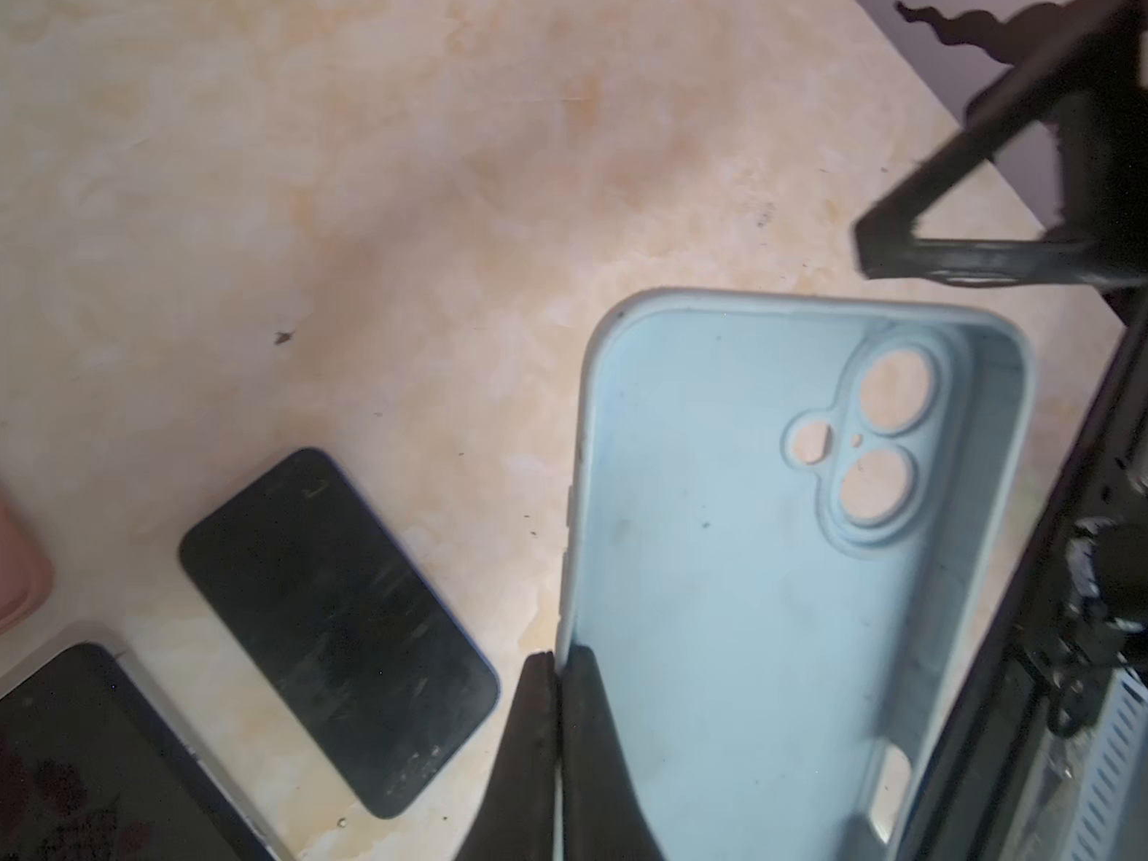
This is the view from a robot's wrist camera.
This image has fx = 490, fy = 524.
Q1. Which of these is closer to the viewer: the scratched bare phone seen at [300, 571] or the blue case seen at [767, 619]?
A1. blue case

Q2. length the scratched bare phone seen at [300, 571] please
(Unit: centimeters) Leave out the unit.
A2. 14.5

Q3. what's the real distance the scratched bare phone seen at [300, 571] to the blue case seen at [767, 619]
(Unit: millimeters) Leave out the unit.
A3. 195

